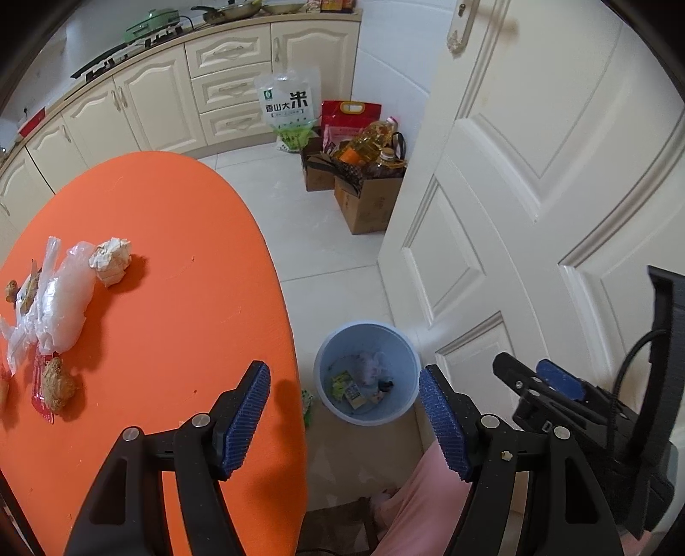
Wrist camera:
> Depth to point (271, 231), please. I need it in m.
1.078
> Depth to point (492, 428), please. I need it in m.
0.070
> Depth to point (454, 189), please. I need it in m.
0.449
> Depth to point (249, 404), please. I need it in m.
0.092
